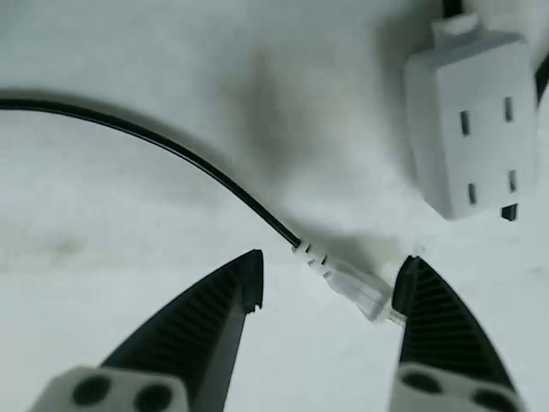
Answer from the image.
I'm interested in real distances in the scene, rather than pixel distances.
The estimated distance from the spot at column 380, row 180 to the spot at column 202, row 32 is 8 cm.
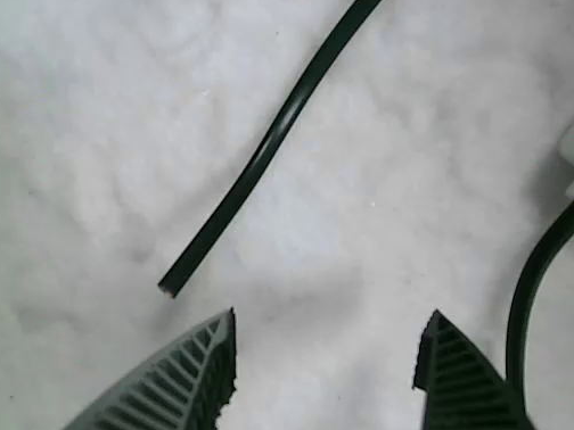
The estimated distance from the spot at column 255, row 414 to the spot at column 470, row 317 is 6 cm.
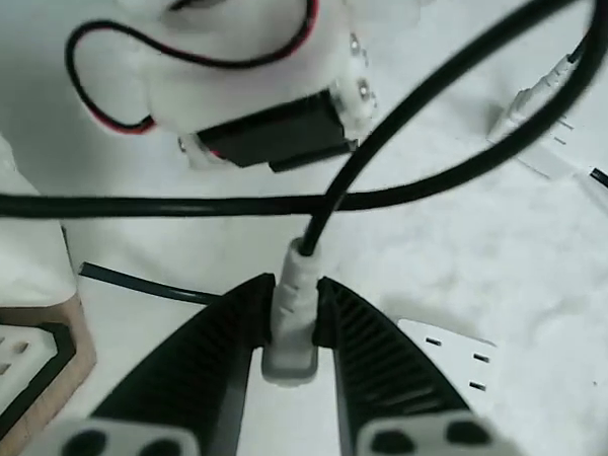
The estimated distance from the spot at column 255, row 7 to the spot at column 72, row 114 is 19 cm.
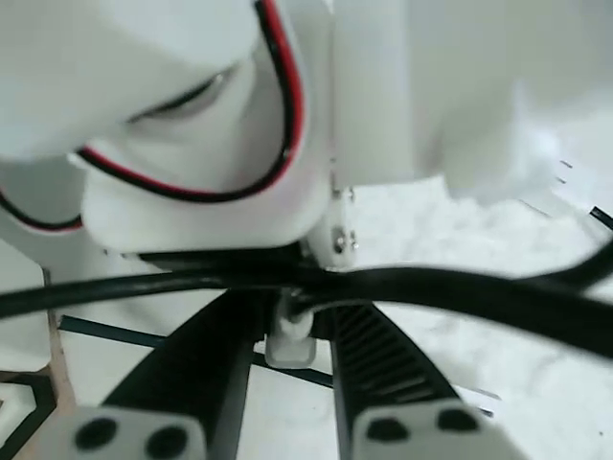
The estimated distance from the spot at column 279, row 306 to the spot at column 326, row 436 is 9 cm.
